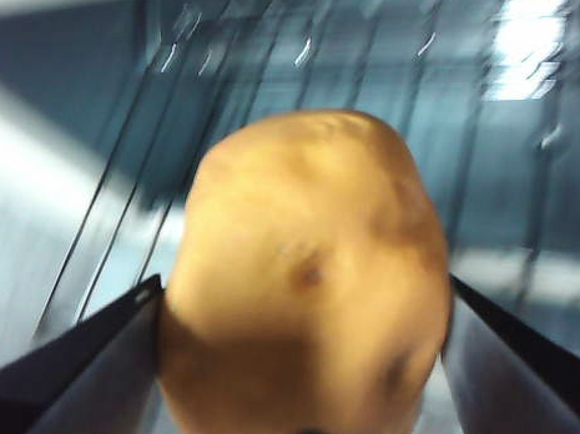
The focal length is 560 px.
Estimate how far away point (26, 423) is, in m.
0.073
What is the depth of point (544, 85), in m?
0.236
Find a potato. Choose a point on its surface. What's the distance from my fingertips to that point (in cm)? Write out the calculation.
Where the fingertips would meet: at (301, 288), depth ≈ 13.4 cm
Potato: at (304, 296), depth ≈ 9.9 cm
Ahead = object depth − fingertip depth = 9.9 − 13.4 = -3.5 cm
Right of the fingertips ≈ 0.1 cm
Down from the fingertips ≈ -0.5 cm
Total distance = √(ahead² + right² + down²) = √((-3.5)² + 0.1² + (-0.5)²) = 3.5 cm
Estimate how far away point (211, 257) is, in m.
0.104
